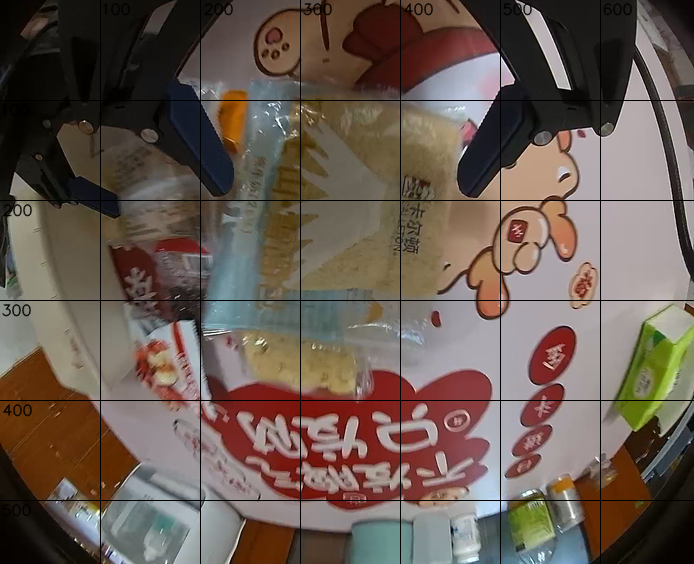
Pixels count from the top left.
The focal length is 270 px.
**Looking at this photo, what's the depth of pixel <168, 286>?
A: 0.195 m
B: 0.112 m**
A

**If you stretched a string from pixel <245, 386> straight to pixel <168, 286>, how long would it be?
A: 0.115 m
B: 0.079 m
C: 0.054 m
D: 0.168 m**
A

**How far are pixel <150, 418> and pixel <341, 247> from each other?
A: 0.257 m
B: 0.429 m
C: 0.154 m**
B

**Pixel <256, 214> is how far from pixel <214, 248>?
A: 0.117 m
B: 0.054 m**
B

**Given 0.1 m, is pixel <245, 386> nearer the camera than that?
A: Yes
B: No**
B

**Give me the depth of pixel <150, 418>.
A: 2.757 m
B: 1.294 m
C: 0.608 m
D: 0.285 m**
D

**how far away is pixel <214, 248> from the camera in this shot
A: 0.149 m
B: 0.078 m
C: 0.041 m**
A

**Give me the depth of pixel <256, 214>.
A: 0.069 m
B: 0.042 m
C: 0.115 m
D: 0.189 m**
C

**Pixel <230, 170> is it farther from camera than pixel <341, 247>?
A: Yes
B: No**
B

